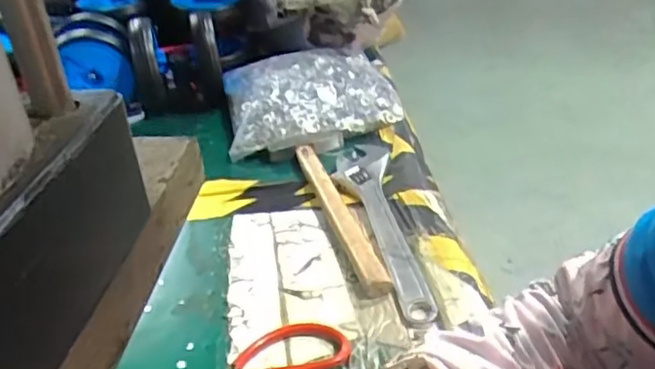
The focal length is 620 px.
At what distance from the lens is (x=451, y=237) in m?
0.614

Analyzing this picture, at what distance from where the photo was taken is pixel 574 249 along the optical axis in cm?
162.0

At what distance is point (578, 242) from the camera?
5.336 ft

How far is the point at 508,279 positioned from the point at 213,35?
39.68 inches

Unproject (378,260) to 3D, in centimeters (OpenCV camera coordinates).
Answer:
(4.9, 7.3, 59.4)

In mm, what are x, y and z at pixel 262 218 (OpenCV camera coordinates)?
(-71, 37, 684)

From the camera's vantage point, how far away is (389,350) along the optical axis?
0.514 m

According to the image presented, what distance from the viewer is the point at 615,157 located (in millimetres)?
1907

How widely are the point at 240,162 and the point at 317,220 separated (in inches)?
6.60

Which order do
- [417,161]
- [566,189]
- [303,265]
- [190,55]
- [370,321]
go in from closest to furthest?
[370,321] < [303,265] < [417,161] < [190,55] < [566,189]

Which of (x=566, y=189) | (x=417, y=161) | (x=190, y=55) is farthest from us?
(x=566, y=189)

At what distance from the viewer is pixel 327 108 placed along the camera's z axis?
2.705 feet

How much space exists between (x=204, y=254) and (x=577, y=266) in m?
0.379

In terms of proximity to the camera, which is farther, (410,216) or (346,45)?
(346,45)

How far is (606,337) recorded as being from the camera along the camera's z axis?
0.344 m

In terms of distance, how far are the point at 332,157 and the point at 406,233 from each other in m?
0.192

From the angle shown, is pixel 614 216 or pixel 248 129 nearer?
pixel 248 129

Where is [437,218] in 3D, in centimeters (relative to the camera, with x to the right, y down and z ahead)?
(11.3, 3.5, 63.7)

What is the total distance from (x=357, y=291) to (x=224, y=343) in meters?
0.130

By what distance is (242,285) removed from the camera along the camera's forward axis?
1.945 ft

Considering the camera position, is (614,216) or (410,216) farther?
(614,216)

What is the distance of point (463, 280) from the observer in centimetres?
55.3

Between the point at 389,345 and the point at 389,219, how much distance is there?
165mm
